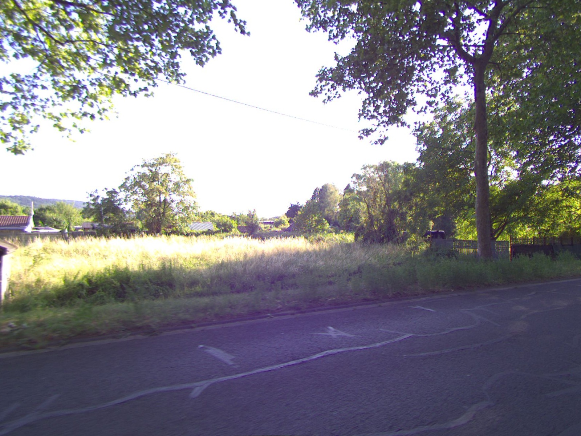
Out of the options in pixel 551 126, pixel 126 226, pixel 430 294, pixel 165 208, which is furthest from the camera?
pixel 165 208

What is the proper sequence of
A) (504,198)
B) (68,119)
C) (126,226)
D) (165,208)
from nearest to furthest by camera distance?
(68,119), (504,198), (126,226), (165,208)

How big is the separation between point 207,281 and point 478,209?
9.92 meters

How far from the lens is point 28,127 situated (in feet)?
25.3

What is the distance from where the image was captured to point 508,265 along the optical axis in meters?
9.88

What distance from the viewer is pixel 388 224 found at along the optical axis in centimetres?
3111

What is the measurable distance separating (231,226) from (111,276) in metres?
39.0

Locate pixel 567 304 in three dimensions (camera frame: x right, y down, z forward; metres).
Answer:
(5.17, 1.56, 6.89)

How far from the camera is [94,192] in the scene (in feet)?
130

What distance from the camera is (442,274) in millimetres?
8305

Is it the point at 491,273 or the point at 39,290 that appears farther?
the point at 39,290

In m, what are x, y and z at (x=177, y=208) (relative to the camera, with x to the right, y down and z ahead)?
(-15.37, -1.30, 47.79)

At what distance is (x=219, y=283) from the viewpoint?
44.3 ft

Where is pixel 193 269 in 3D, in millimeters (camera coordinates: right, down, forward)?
(-4381, 2192, 15844)

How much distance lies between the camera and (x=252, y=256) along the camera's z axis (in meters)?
18.2

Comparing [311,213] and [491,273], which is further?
[311,213]

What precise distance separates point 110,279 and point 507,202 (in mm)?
25286

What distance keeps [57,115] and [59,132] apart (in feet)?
1.27

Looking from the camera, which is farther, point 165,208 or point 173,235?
point 165,208

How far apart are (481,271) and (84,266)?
14682 mm

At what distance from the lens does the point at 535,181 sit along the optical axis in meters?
23.8

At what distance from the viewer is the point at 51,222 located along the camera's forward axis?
4484cm

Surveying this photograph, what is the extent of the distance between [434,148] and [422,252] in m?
8.80
